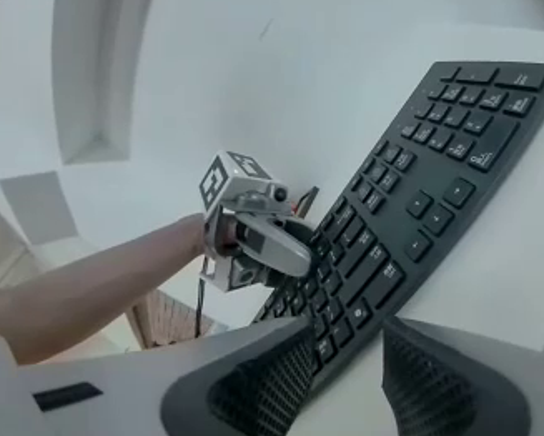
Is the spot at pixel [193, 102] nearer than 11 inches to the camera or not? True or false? False
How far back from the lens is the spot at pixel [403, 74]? Roughly 38.9 centimetres from the viewpoint.
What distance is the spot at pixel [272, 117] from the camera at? The spot at pixel [272, 117] sits about 55.2 centimetres away.
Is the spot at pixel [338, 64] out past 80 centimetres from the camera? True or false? False
